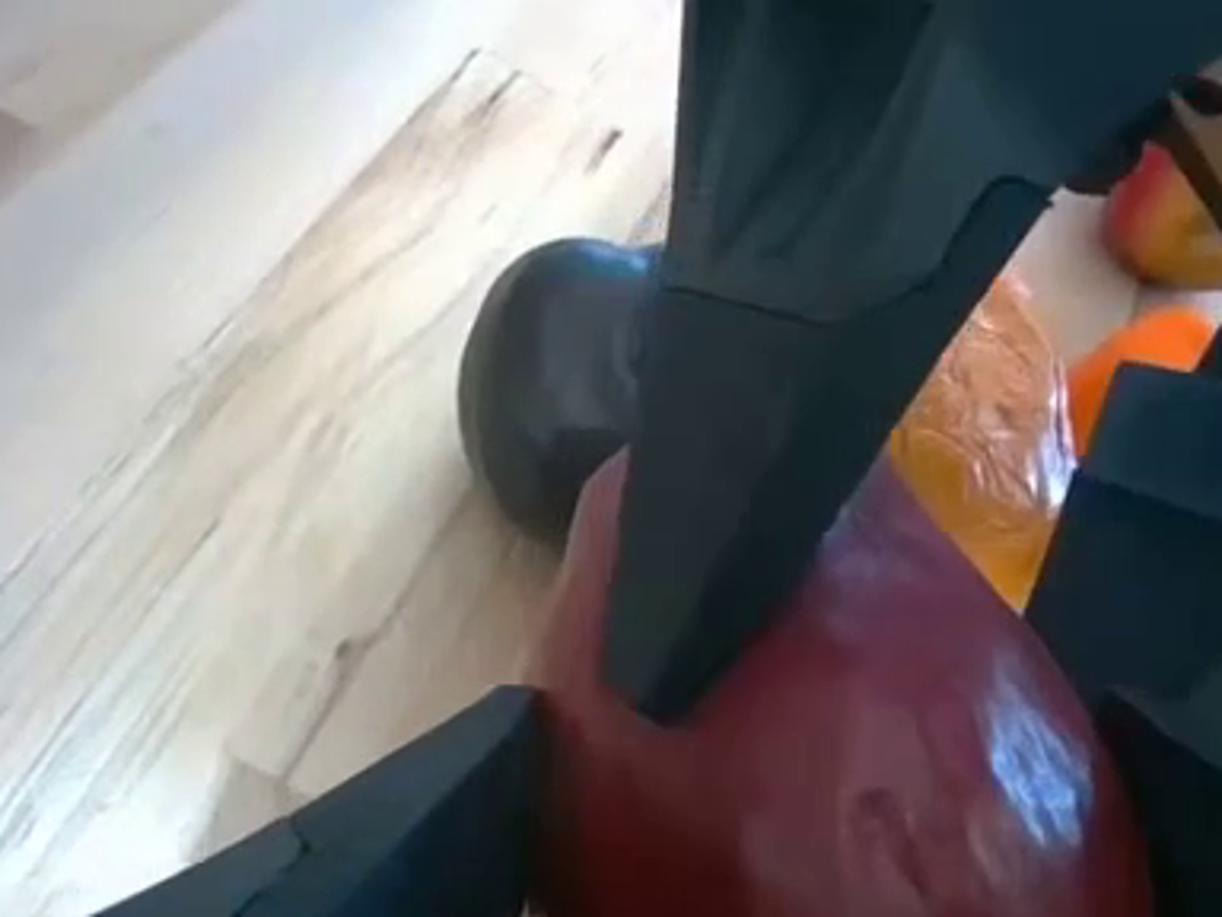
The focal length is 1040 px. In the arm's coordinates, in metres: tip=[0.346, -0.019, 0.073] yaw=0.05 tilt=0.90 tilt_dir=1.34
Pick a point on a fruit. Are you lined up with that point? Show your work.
Fruit: at (832, 803)
Spot straight below the gripper: (840, 734)
Error right in the image ≈ -0.011 m
Error up in the image ≈ -0.014 m
Image right, in the arm's axes = (cos(yaw), sin(yaw)) = (cos(0.05), sin(0.05)) = (0.999, 0.050)
Image up, in the arm's axes = (-sin(yaw), cos(yaw)) = (-0.050, 0.999)
Move = error right * image right + error up * image up = -0.011 * (0.999, 0.050) + (-0.014) * (-0.050, 0.999) = (-0.010, -0.015) m
New position = tip + move = (0.346, -0.019) + (-0.010, -0.015) = (0.336, -0.034) m
Length of the move = sqrt((-0.010)^2 + (-0.015)^2) = 0.018 m
Lined up (within 0.02 m)? 0.018 < 0.02, so yes
